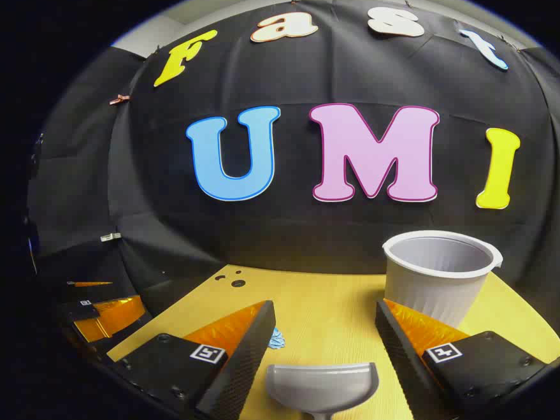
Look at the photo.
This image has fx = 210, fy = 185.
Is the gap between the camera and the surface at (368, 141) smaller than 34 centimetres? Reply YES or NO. NO
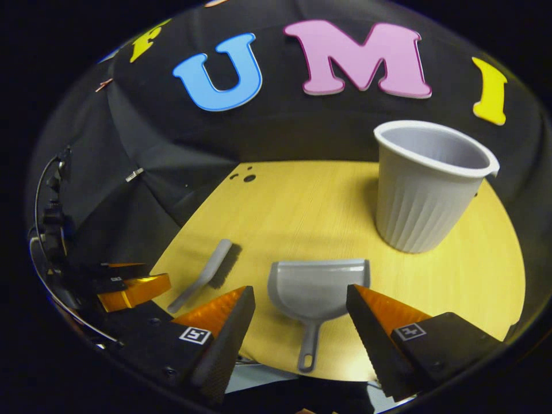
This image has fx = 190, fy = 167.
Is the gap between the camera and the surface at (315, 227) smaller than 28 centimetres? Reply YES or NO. NO
